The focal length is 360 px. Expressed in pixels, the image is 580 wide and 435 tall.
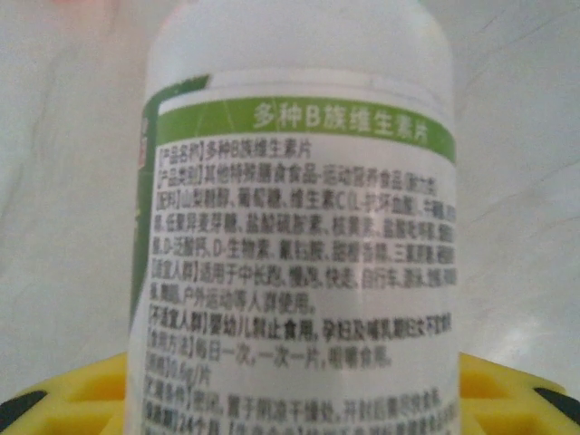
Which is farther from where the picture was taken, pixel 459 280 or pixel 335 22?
pixel 459 280

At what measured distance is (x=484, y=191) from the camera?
195 millimetres

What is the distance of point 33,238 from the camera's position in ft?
0.595

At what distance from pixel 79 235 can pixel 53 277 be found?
0.024m

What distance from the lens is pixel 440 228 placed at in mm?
54

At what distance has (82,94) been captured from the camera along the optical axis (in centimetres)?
20.6

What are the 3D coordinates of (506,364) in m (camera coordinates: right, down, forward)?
(0.107, 0.070, 0.170)

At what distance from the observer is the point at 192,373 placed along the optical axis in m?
0.047

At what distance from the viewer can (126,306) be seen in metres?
0.173

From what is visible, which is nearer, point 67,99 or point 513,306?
point 513,306

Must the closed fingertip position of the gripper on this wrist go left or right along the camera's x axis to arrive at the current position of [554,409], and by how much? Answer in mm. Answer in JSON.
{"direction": "right", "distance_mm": 43}

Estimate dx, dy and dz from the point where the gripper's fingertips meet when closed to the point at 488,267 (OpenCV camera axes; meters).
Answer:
(0.104, -0.010, 0.090)

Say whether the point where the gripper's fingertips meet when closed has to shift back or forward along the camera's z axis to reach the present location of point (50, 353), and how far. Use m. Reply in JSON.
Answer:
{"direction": "forward", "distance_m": 0.073}

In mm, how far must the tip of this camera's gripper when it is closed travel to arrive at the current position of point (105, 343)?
117

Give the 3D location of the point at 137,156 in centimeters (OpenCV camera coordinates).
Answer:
(-8.1, -3.4, 19.6)

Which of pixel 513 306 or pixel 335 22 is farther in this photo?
pixel 513 306

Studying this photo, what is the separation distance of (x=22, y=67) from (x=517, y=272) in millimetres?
302

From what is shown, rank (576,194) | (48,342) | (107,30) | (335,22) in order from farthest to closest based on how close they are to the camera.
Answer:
(107,30) > (576,194) > (48,342) > (335,22)

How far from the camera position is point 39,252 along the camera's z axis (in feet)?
0.589

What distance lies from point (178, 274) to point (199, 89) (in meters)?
0.027

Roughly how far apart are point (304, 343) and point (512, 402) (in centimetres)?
4.1

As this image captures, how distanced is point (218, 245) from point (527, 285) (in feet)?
0.627

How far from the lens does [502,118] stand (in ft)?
0.683

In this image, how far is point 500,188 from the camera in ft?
0.642

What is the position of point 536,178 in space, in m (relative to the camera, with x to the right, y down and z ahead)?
(0.141, -0.022, 0.198)

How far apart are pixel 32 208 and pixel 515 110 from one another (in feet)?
0.913

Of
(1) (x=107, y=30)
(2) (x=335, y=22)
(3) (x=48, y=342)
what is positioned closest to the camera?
(2) (x=335, y=22)
